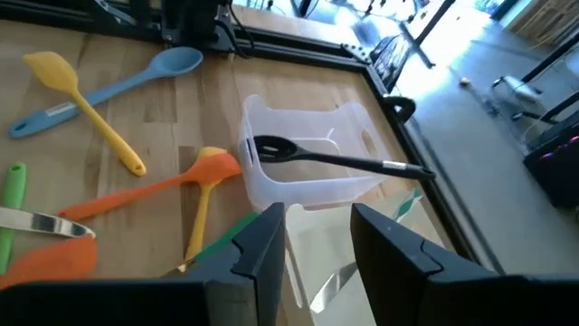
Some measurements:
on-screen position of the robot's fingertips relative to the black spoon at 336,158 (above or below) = below
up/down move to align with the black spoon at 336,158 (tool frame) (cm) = down 8.2
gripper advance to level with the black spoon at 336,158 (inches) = 11.3
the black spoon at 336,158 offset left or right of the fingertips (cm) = right 4.6
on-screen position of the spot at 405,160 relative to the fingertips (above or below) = above
